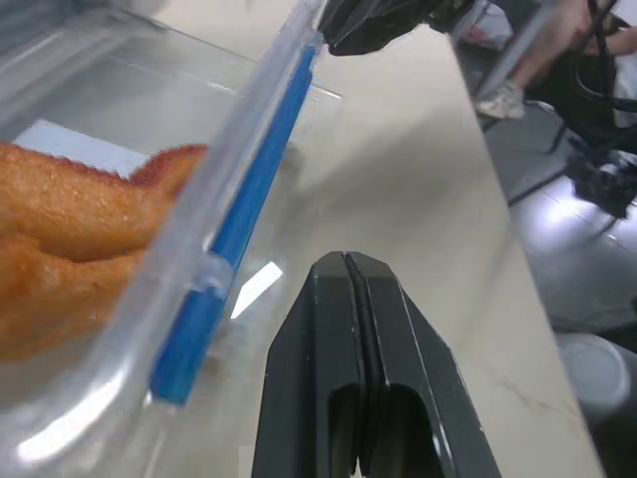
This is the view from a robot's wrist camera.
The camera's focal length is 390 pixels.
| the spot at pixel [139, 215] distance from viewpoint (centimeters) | 13 |
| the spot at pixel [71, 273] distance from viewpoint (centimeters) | 11 |
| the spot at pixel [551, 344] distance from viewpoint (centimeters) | 21 |
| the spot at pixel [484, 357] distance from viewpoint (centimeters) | 19 |
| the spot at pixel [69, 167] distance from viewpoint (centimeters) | 13 |
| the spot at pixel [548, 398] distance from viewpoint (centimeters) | 19 |
